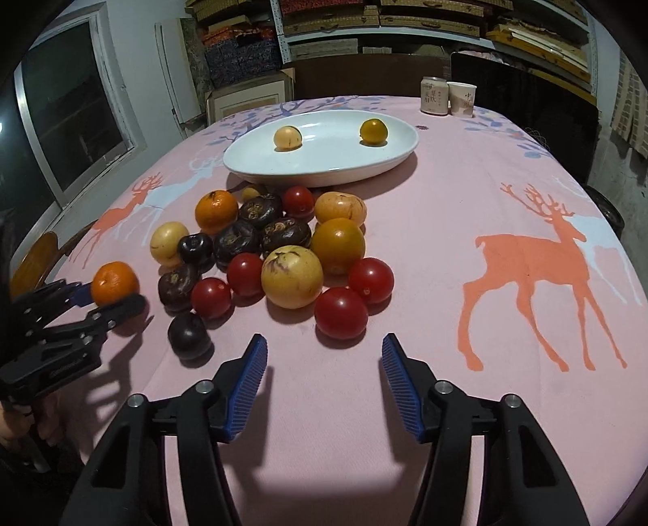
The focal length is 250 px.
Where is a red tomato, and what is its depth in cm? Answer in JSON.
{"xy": [340, 311], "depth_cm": 13.2}
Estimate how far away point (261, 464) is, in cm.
10.1
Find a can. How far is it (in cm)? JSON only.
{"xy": [433, 86], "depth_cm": 38.4}
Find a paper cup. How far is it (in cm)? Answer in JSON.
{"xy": [462, 94], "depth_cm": 37.7}
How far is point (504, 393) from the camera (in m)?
0.104
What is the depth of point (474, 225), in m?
0.193
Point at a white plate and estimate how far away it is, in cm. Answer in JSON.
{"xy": [331, 154], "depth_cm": 30.0}
